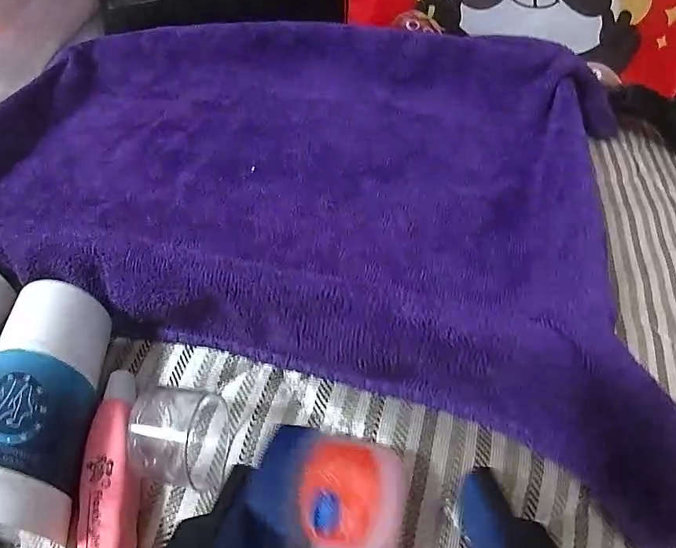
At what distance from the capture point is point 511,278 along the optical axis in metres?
0.161

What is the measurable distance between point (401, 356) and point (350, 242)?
0.068 metres

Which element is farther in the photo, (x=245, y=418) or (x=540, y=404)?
(x=245, y=418)

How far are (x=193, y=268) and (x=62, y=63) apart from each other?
0.905ft

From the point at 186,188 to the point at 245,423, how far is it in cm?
11.8

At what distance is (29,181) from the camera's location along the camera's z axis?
233 mm

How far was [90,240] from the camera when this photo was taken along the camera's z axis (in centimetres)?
13.7

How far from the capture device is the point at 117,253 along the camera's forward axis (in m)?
0.134

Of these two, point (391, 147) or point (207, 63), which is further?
point (207, 63)

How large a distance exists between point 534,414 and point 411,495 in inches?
1.53

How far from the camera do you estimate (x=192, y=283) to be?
5.02 inches

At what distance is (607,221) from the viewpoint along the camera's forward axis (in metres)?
0.194

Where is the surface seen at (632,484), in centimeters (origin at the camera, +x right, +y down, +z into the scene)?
(7.5, 5.1, 9.8)

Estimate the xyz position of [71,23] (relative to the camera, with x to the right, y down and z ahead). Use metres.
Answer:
(-0.228, -0.227, 0.332)

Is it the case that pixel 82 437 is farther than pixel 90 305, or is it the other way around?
pixel 90 305

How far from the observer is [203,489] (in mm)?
120

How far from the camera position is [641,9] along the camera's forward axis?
22.1 cm
